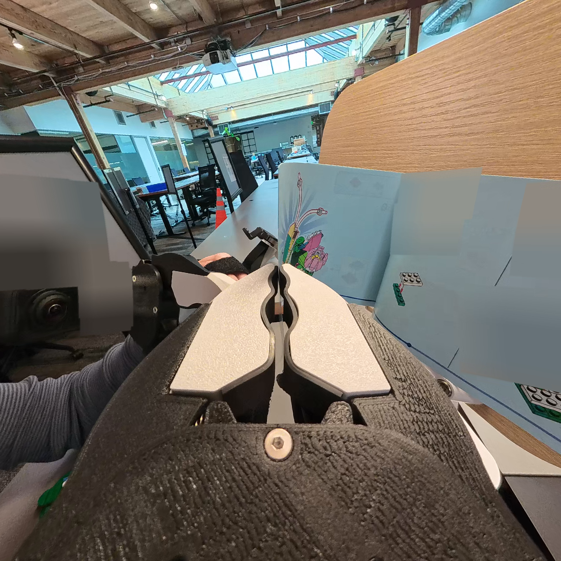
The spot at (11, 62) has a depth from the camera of 4.05 m.
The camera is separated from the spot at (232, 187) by 1.33 m.
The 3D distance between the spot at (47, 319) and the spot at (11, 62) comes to 7.03 m.
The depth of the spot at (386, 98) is 0.22 m.
